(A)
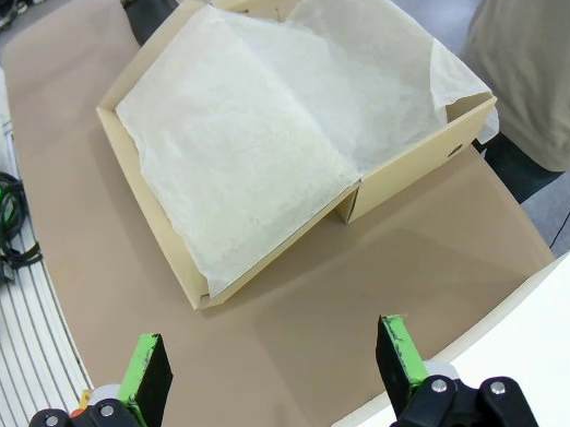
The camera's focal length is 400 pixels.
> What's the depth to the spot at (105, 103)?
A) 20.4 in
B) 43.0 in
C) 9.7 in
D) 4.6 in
A
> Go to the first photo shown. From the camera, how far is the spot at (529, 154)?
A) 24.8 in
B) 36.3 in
A
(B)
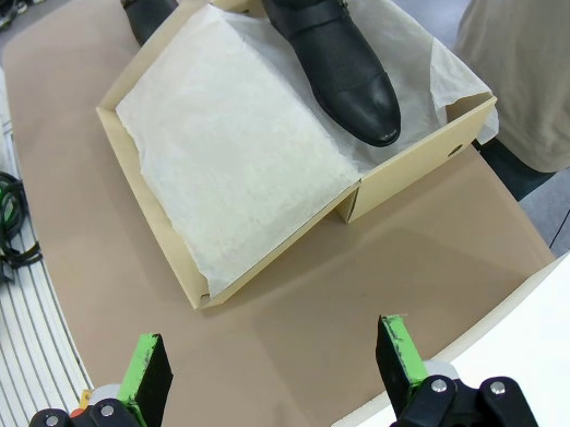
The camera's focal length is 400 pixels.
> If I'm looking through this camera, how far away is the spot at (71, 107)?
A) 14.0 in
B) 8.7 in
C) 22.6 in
C
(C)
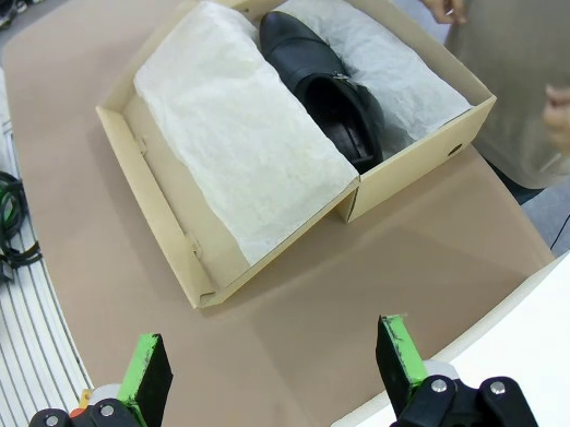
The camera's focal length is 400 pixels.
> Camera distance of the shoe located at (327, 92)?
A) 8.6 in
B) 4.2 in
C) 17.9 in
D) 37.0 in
C
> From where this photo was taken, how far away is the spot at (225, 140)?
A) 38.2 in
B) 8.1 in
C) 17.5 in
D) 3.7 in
C
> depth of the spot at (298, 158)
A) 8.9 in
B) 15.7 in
B
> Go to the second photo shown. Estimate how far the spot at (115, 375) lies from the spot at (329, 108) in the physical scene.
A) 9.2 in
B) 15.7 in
B
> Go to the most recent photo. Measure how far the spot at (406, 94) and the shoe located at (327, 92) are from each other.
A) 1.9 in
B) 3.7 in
B
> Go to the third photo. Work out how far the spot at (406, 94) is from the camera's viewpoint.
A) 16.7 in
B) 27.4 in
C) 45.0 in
A
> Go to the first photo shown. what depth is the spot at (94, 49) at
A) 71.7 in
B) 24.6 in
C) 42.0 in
B
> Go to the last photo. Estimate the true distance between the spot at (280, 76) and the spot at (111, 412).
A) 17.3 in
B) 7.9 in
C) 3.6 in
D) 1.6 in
A
